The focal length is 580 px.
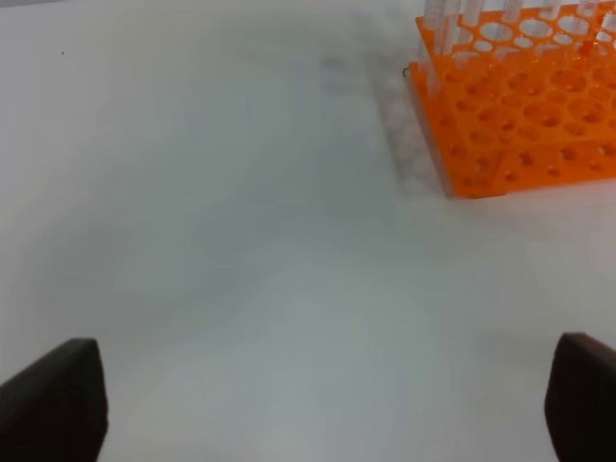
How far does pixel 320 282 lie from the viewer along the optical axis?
16.13 inches

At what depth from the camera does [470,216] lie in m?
0.449

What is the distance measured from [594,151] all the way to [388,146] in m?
0.158

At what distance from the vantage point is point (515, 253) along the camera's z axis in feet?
1.403

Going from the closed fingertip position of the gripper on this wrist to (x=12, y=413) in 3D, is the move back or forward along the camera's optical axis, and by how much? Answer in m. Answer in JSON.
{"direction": "back", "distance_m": 0.034}

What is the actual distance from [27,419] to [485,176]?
400 millimetres

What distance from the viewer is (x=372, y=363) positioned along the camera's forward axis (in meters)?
0.373

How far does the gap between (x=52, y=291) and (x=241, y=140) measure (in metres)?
0.191

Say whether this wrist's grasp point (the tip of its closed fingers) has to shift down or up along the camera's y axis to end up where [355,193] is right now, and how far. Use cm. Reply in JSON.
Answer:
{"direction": "up", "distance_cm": 6.2}

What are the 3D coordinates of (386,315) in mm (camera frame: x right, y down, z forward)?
(49, 55, 395)

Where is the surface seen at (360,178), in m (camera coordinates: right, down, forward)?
(0.038, -0.045, 0.471)

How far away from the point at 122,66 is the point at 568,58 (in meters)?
0.395

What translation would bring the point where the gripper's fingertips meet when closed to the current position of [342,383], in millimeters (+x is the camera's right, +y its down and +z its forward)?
(14, 63, 241)

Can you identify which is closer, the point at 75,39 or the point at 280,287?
the point at 280,287

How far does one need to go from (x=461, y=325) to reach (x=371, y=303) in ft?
0.202

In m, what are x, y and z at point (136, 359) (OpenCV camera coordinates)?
(-0.113, 0.079, 0.373)

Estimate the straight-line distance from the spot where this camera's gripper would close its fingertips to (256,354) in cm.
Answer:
26.0

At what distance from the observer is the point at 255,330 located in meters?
0.386

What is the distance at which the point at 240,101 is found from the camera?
526 millimetres

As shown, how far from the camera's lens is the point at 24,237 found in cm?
43.0

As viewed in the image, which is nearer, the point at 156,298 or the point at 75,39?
the point at 156,298

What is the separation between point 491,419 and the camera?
35.4 centimetres

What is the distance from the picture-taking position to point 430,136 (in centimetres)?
50.1

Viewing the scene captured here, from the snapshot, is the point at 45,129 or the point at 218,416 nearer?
the point at 218,416

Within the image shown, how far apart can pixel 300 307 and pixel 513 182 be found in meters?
0.195
